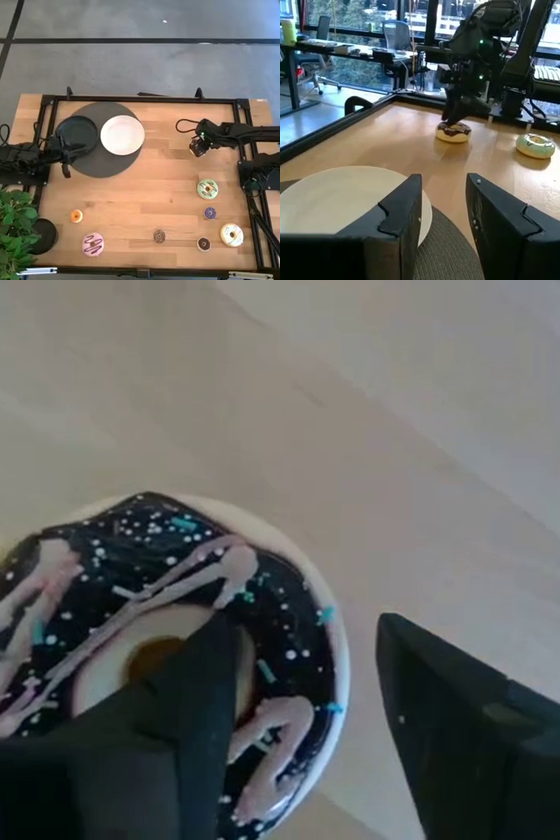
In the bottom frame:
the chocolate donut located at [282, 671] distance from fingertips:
1.3 centimeters
